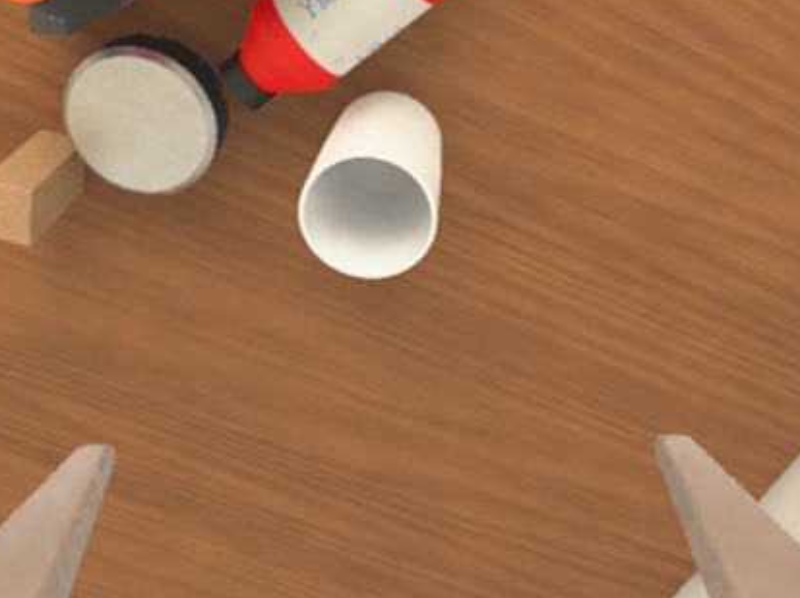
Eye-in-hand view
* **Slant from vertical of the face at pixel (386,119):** 2°
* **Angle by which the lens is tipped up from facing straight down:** 31°
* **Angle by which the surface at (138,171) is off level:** 0°
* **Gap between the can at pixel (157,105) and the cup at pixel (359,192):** 0.06 meters
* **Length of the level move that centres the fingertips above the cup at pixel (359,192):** 0.09 meters
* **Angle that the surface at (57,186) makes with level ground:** 90°
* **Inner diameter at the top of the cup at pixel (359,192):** 0.06 meters
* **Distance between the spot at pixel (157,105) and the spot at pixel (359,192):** 0.12 meters
